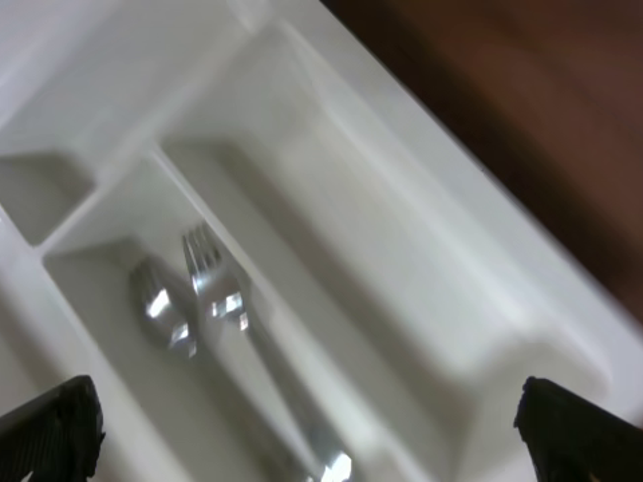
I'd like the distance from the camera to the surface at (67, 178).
about 12.1 inches
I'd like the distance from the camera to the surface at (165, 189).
about 11.0 inches
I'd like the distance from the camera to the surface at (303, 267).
about 10.6 inches
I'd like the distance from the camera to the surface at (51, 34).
about 12.5 inches
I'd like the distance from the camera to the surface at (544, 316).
about 9.3 inches
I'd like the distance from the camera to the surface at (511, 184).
about 10.0 inches
